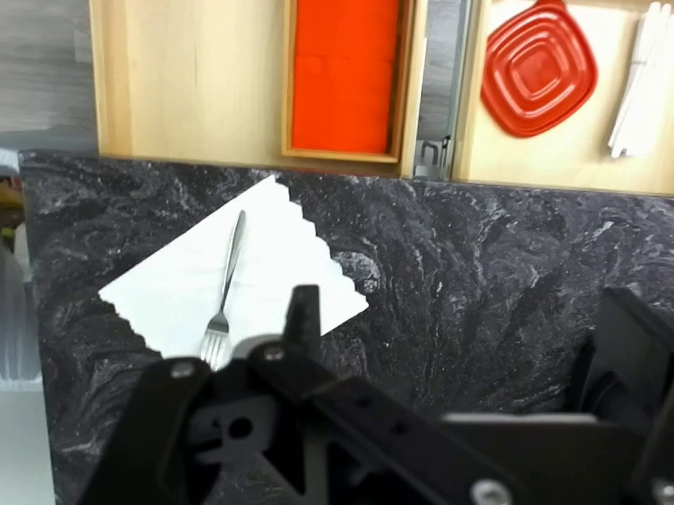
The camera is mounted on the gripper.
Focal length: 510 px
How far off is the counter at (473, 246) from whoever took this picture?
approx. 61 centimetres
the drawer at (199, 78) further than 40 centimetres from cam
yep
What's the depth of the surface at (418, 290) in this frame?
approx. 62 centimetres
What's nearer the camera in this picture, the surface at (170, 461) or the paper sheet at (288, 260)?
the surface at (170, 461)
depth check: the surface at (15, 380) vs the surface at (453, 404), which is farther
the surface at (15, 380)
What's the distance to the surface at (72, 170) from the camera position?
approx. 56 centimetres
dist the drawer at (199, 78) to the paper sheet at (288, 260)?
approx. 28 centimetres
